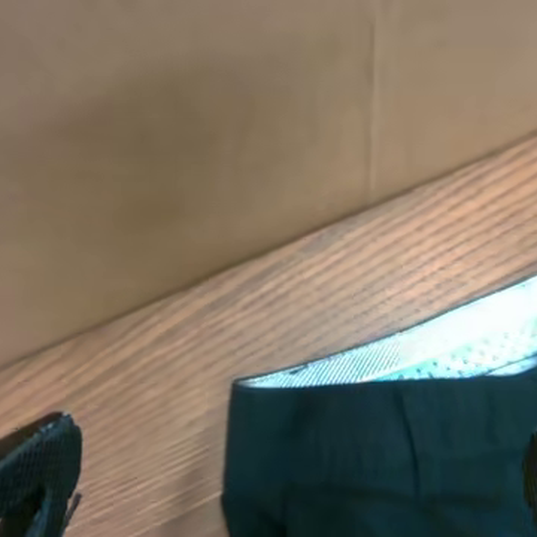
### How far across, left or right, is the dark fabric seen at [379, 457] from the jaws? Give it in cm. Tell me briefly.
3.8 cm right, approximately.

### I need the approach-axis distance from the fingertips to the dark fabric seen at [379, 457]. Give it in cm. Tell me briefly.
The dark fabric seen at [379, 457] is 10.9 cm ahead.

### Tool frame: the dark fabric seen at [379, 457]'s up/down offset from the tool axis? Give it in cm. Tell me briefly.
Looks like 12.2 cm down.

